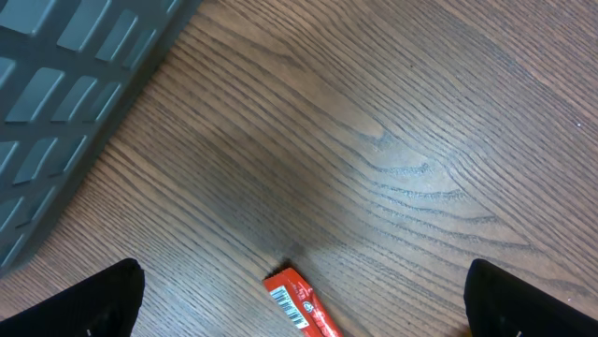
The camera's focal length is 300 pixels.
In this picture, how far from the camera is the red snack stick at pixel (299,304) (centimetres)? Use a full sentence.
The depth of the red snack stick at pixel (299,304) is 22 centimetres.

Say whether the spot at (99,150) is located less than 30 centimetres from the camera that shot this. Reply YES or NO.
YES

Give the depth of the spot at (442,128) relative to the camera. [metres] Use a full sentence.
The camera sees the spot at (442,128) at a depth of 0.21 metres.

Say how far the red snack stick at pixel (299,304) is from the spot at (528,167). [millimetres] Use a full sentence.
Between the red snack stick at pixel (299,304) and the spot at (528,167), the distance is 192 millimetres.

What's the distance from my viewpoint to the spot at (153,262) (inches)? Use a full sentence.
In camera coordinates, the spot at (153,262) has a depth of 9 inches.

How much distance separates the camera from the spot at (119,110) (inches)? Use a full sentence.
The distance from the camera to the spot at (119,110) is 8 inches.

